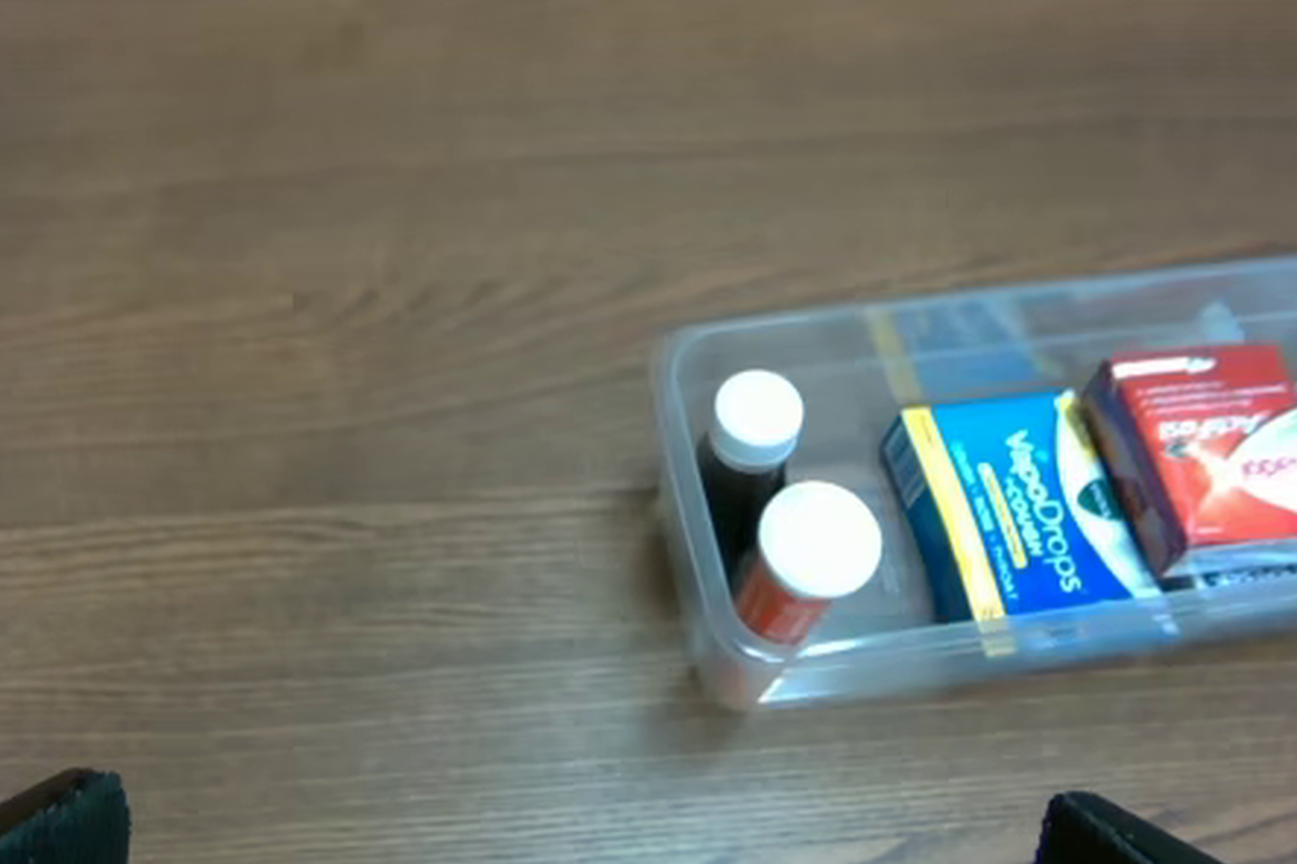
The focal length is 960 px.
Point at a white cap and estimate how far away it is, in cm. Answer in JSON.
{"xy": [818, 531], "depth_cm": 26.9}
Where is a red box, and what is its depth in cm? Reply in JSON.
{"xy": [1239, 499], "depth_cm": 35.6}
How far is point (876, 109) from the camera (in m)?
0.556
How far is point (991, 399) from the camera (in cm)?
41.9
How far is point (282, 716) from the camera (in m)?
0.379
